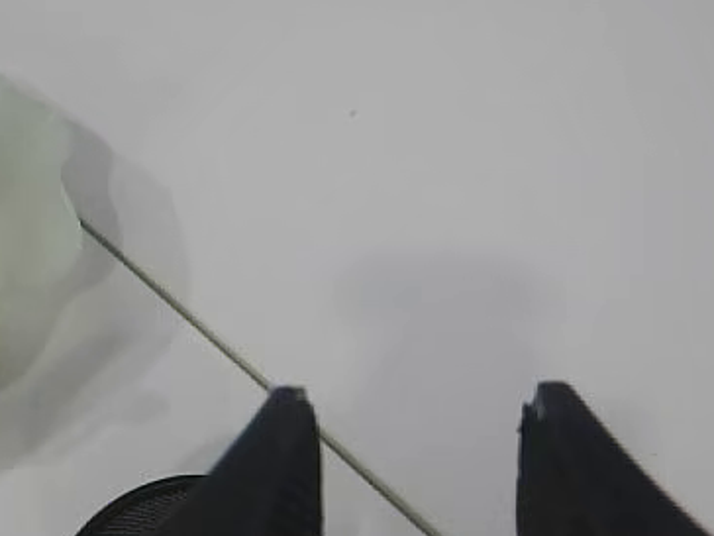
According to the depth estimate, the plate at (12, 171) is 46.3 cm from the camera.
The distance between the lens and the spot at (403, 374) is 45.8 cm.
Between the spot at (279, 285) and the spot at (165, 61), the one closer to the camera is the spot at (279, 285).
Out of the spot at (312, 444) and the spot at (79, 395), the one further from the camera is the spot at (79, 395).
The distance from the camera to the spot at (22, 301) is 42.8 cm.
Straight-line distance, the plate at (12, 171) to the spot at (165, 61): 13.9 cm.
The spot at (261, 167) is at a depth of 52.7 cm.
